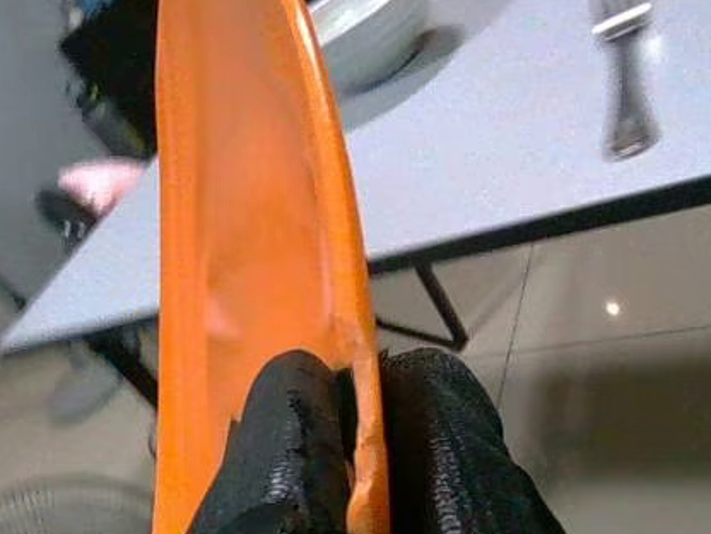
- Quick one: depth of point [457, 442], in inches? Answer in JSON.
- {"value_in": 2.7}
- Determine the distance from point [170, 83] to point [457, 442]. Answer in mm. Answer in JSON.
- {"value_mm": 166}
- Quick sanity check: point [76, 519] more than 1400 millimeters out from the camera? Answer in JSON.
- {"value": false}
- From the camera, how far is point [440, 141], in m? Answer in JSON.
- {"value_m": 0.438}
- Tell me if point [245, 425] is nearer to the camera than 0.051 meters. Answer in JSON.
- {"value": false}
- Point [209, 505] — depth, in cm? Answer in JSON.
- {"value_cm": 6.4}
